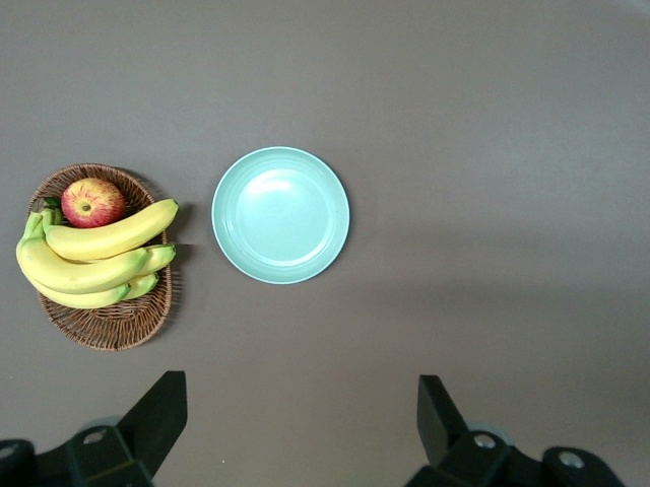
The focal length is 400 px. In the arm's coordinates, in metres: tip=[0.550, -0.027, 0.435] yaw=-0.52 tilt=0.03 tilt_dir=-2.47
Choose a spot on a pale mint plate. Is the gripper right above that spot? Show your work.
Pale mint plate: pixel (280, 208)
Going straight down, the gripper lands at: (324, 256)
Error right in the picture ≈ -0.064 m
Error up in the picture ≈ 0.072 m
Picture right, in the arm's axes = (cos(yaw), sin(yaw)) = (cos(-0.52), sin(-0.52)) = (0.868, -0.497)
Picture up, in the arm's axes = (-sin(yaw), cos(yaw)) = (0.497, 0.868)
Move = error right * picture right + error up * picture up = -0.064 * (0.868, -0.497) + 0.072 * (0.497, 0.868) = (-0.020, 0.094) m
Goal = tip + move = (0.550, -0.027) + (-0.020, 0.094) = (0.530, 0.067) m
Distance to move = sqrt((-0.020)^2 + 0.094^2) = 0.096 m
Lined up (within 0.02 m)? 0.096 >= 0.02, so no
